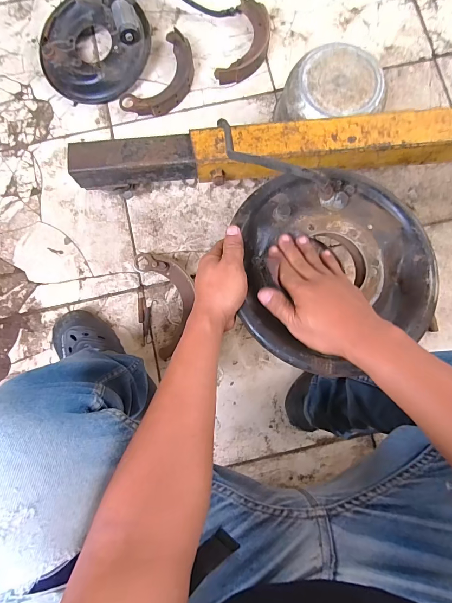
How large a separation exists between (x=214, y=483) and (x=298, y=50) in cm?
93.3

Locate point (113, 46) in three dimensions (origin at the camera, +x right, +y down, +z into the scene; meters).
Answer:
(-0.263, -0.591, 0.758)

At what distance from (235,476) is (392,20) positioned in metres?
1.05

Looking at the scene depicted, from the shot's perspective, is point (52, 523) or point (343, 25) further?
point (343, 25)

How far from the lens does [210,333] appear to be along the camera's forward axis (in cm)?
34.7

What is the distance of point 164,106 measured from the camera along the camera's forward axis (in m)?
0.75

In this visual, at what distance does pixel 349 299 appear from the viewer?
341mm

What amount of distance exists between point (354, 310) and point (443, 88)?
0.78 m

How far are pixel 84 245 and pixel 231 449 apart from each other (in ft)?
1.79

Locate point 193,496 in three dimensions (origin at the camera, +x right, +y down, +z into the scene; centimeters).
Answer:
(-2.7, 15.9, 26.9)

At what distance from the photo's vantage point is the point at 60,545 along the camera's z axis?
0.780 feet

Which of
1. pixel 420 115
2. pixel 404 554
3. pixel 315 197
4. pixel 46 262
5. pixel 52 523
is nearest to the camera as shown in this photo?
pixel 52 523

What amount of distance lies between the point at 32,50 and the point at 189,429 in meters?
0.98

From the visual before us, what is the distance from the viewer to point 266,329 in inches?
15.17

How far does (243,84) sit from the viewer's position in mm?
782

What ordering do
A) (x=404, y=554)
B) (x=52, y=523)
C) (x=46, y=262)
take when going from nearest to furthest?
(x=52, y=523)
(x=404, y=554)
(x=46, y=262)

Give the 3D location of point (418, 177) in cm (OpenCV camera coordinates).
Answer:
(44.0, -28.4, 76.0)

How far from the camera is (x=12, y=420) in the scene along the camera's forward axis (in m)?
0.25

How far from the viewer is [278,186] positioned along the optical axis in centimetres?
44.0

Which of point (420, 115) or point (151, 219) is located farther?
point (151, 219)

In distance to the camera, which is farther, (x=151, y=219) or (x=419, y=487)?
(x=151, y=219)

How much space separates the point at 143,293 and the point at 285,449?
1.463 feet

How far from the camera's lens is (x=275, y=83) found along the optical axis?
786 millimetres
